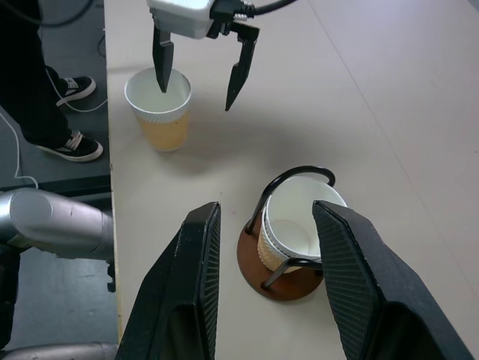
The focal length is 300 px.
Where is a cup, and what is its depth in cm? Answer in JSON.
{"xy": [162, 114], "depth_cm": 31.5}
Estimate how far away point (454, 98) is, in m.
0.49
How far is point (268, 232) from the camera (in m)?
0.25
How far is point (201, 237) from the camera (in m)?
0.07
